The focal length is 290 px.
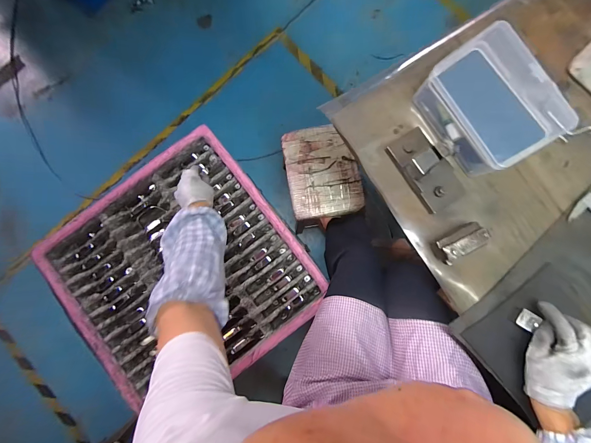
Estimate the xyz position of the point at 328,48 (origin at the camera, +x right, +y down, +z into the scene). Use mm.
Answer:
(157, -819, 1387)

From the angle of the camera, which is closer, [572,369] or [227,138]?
[572,369]

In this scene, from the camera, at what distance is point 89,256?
760mm

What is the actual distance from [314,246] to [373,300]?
647 millimetres

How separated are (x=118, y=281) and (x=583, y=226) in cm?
97.7

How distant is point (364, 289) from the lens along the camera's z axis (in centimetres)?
64.7

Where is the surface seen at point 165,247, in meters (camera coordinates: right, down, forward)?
(-0.254, 0.052, 0.575)

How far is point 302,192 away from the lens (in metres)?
0.902

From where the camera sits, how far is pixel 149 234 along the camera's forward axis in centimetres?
75.7

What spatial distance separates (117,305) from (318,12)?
1517 mm

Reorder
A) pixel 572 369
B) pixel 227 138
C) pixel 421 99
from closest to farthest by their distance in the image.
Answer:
pixel 572 369 < pixel 421 99 < pixel 227 138

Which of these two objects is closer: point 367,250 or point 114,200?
point 367,250

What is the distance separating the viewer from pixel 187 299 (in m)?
0.440

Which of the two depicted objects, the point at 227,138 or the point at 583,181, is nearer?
the point at 583,181

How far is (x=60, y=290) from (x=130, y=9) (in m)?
1.411

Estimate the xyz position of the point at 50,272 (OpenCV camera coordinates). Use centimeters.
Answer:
(-60.5, 12.5, 72.4)

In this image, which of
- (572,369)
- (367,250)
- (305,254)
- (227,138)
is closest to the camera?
(572,369)

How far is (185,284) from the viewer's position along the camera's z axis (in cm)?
43.5

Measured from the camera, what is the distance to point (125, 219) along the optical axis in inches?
30.39

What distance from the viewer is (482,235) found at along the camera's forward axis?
431 millimetres

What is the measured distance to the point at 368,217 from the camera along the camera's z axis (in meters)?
0.922

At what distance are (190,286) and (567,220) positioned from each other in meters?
0.612

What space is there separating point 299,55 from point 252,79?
310 mm
